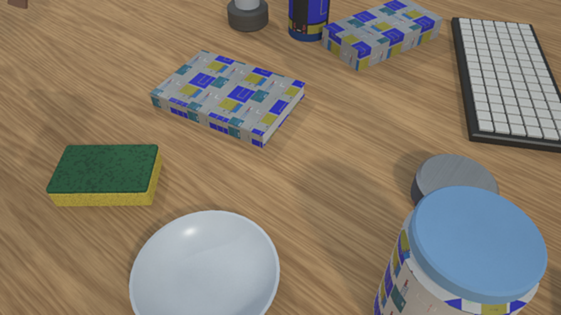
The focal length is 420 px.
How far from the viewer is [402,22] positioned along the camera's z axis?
660 mm

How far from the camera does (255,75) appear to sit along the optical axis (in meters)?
0.587

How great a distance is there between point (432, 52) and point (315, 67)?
0.634 feet

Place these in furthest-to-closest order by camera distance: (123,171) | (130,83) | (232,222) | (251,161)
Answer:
(130,83), (251,161), (123,171), (232,222)

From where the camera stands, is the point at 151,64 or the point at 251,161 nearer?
the point at 251,161

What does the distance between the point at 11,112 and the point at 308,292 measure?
0.469 meters

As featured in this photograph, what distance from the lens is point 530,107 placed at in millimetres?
549

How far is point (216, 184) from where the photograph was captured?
0.480 m

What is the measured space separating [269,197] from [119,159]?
0.571ft

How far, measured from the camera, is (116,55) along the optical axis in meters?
0.660

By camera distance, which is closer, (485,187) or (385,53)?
(485,187)

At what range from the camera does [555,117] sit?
53.3cm

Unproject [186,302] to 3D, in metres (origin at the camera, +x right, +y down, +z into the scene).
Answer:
(-0.086, 0.132, 0.379)

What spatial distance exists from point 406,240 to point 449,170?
197 mm

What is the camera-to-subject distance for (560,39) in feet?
2.270

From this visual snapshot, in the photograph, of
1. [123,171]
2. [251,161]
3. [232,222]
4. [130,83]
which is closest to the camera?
[232,222]

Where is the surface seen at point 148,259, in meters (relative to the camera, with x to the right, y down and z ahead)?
(-0.124, 0.096, 0.393)

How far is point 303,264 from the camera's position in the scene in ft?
1.343

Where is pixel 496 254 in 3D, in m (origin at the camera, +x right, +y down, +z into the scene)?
(0.133, 0.059, 0.255)

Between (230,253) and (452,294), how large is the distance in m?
0.223

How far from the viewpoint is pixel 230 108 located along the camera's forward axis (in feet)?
1.766

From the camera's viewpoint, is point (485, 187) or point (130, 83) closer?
point (485, 187)

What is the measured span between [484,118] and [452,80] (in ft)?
0.342
